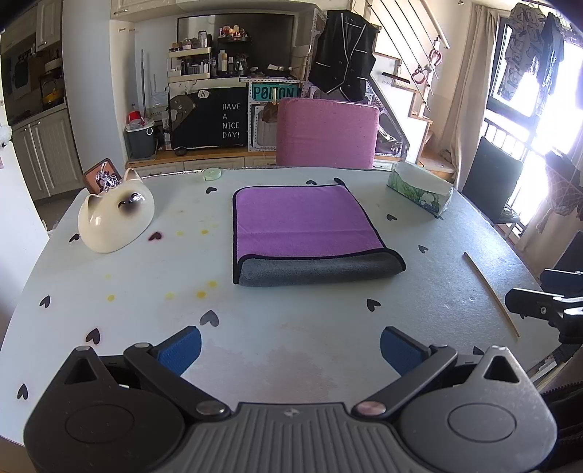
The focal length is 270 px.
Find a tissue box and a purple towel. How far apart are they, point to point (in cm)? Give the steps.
Tissue box: pixel (432, 193), depth ~ 60.7 cm
Purple towel: pixel (294, 234), depth ~ 51.8 cm
Difference across the image ~ 37.3 cm
Depth difference = 60.7 - 51.8 = 8.9 cm
Total distance = sqrt(difference across the image**2 + depth difference**2) = sqrt(37.3**2 + 8.9**2) = 38.3 cm
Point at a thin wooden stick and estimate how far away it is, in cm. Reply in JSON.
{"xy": [501, 304], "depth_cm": 42.8}
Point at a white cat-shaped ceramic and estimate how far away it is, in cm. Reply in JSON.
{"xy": [114, 217], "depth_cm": 41.5}
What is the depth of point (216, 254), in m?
0.469
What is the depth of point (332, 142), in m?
1.785
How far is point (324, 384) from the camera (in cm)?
32.0
